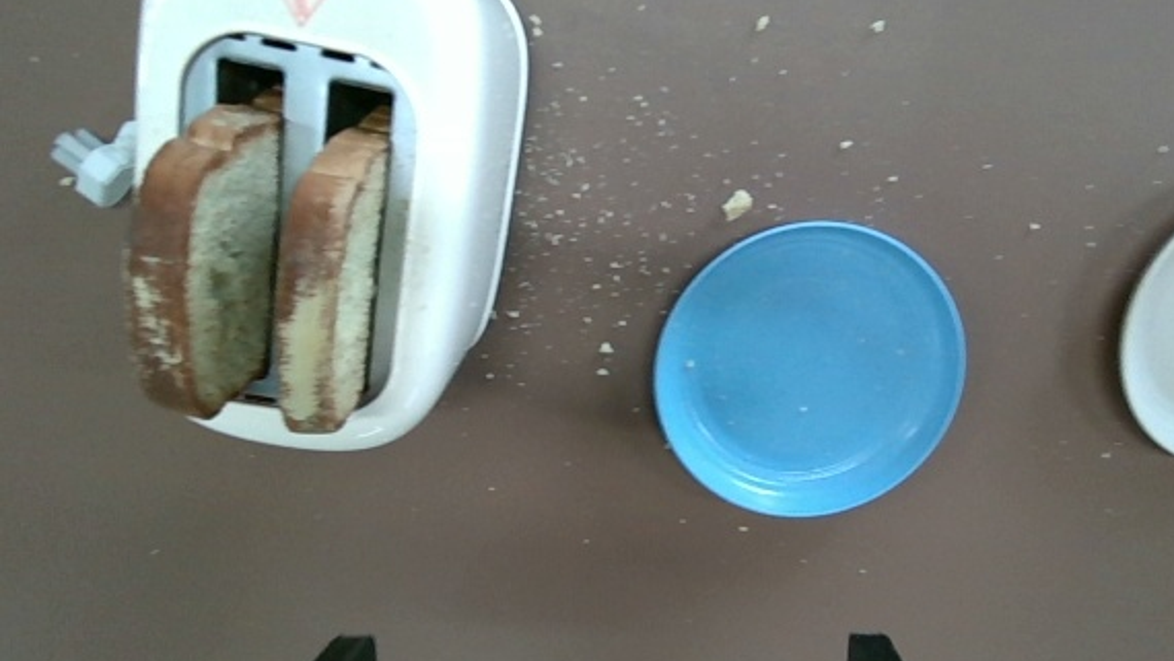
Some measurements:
Prompt: Quick check: width of the blue plate?
Response: roughly 198 millimeters

Prompt: The slice near (x=198, y=279) or the blue plate, farther from camera?
Response: the blue plate

